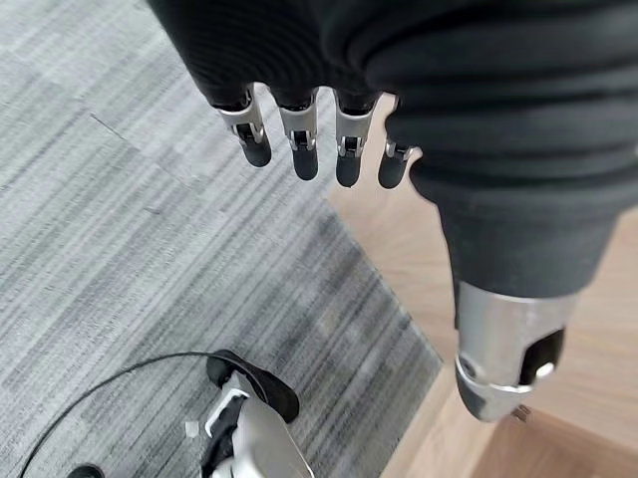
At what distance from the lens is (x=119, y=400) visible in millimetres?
491

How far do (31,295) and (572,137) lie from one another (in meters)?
0.682

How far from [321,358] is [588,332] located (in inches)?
16.43

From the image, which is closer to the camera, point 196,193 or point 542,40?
point 542,40

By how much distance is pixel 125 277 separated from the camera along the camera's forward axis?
521 mm

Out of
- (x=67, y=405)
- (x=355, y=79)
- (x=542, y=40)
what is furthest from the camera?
(x=67, y=405)

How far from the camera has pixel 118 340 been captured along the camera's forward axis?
0.504 metres

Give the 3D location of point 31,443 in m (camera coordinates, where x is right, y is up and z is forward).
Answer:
(-0.447, -0.285, 0.464)

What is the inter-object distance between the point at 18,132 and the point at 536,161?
0.760 metres

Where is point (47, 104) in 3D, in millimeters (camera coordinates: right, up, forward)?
(-485, 265, 539)

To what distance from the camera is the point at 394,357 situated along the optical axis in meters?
0.577

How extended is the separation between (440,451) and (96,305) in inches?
23.66

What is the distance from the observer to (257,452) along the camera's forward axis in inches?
11.91

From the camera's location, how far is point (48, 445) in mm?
467

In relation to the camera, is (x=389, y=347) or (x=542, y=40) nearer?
(x=542, y=40)

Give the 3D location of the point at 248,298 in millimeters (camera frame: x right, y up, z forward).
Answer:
(-136, -74, 545)

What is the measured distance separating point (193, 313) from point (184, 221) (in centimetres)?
16.1

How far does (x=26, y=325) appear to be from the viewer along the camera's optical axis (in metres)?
0.488

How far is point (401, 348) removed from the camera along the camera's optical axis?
1.907ft

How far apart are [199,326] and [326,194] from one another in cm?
32.6

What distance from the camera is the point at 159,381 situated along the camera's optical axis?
1.649 feet

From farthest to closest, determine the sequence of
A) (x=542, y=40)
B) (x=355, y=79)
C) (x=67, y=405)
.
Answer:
(x=67, y=405) > (x=355, y=79) > (x=542, y=40)

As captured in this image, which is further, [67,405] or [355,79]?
[67,405]
